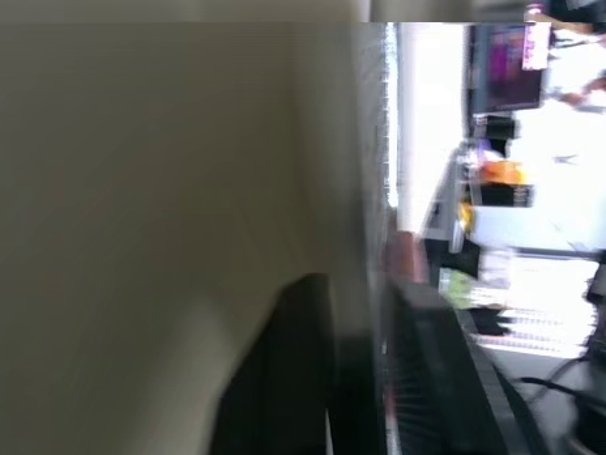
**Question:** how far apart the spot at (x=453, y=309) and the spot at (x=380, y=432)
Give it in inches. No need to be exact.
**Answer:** 1 inch

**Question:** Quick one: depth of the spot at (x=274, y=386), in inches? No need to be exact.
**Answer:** 3 inches

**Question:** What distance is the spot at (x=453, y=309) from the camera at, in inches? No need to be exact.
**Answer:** 3 inches

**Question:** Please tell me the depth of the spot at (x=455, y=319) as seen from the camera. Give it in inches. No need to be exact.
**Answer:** 3 inches

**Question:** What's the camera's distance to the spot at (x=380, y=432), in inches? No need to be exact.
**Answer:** 3 inches

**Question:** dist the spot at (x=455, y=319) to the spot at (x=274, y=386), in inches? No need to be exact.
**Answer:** 1 inch

